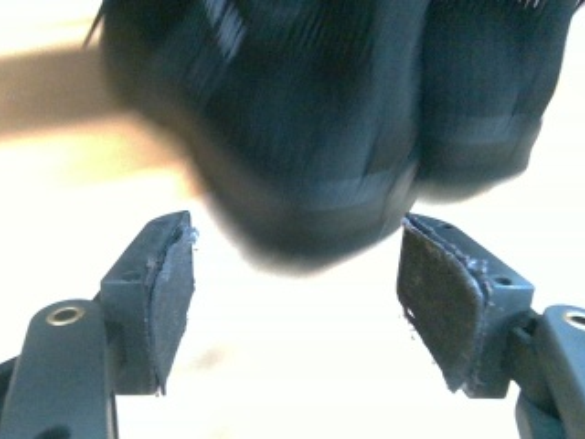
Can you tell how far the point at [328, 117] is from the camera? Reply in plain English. The point at [328, 117] sits about 0.150 metres away.
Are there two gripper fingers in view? Yes, one on each side.
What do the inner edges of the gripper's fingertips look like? Rough and worn
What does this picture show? Two dark gripper fingers are open over a bright, pale surface, with a blurry, dark, rounded object at the top.
